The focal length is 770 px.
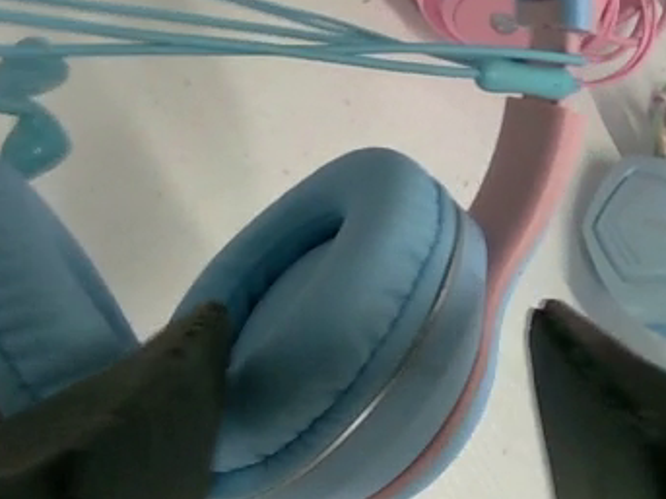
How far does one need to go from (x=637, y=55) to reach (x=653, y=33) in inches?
0.60

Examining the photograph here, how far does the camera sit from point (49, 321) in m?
0.13

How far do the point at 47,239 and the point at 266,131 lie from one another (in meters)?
0.26

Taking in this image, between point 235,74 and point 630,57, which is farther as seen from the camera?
point 630,57

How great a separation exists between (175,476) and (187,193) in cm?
26.3

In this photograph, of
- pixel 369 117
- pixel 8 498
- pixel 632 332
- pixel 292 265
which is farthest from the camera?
pixel 632 332

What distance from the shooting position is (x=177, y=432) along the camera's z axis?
0.12m

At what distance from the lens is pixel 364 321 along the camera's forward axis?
5.83 inches

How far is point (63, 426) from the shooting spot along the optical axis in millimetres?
89

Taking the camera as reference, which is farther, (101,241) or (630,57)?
(630,57)

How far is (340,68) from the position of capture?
0.41 m

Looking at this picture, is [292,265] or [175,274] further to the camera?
[175,274]

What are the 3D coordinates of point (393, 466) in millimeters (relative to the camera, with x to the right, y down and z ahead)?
(13, 44, 159)

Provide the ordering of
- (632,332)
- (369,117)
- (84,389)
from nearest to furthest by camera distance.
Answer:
(84,389) → (369,117) → (632,332)

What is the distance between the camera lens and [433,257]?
6.11 inches

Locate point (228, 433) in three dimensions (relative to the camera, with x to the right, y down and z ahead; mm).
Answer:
(-21, 36, 156)

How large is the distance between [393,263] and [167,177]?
9.18 inches

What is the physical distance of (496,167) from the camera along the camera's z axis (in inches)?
7.33

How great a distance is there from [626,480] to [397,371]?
63 mm

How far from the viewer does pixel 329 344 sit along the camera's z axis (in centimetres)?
14.8

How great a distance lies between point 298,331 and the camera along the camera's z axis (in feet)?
0.50

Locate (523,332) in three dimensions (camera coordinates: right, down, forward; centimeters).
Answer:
(10.8, 4.7, 43.0)

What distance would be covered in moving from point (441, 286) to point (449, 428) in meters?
0.03
